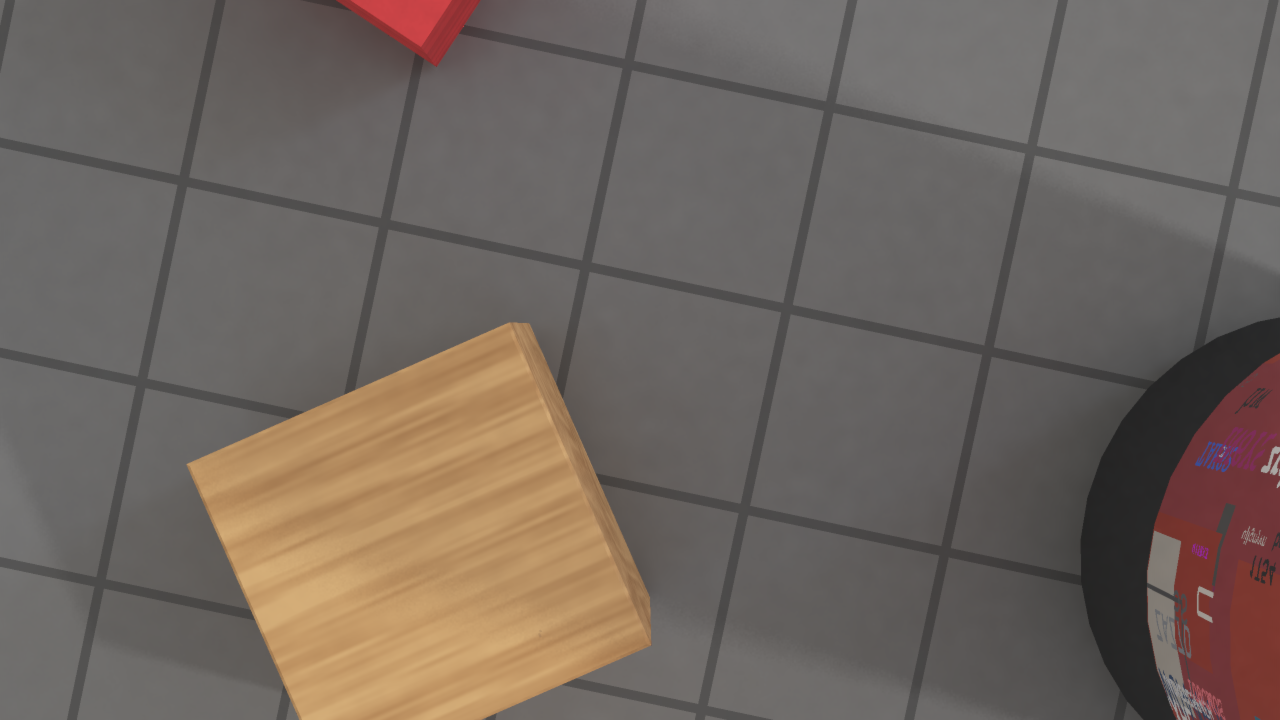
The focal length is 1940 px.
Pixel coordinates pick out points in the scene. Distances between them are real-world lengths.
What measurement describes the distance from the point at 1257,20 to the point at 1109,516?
0.08 metres

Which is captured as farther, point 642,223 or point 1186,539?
point 642,223

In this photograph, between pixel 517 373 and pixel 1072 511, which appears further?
pixel 1072 511

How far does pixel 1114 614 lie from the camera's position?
0.28 m

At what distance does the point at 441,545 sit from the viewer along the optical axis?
25.5 centimetres

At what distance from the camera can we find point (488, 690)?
10.07 inches

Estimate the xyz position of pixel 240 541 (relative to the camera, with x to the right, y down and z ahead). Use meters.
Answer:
(-0.053, 0.024, 0.255)

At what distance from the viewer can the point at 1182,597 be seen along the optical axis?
24.5 centimetres

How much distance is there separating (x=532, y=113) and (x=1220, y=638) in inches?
5.21

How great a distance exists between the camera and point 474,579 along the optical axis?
0.26 m

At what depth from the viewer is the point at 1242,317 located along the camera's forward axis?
30.1 cm

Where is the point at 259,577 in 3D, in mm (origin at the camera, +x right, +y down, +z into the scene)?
(-50, 29, 256)

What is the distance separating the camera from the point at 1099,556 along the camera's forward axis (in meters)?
0.29

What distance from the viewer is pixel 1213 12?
30.1cm

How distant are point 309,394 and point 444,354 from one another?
0.05m

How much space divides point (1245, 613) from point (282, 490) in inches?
4.78

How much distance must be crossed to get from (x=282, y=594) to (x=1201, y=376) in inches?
5.28

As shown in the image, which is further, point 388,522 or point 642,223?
point 642,223

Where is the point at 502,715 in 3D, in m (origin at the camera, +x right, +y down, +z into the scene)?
(-0.021, 0.055, 0.303)

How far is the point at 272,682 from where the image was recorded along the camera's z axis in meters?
0.30

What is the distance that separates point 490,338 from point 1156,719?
11.3cm
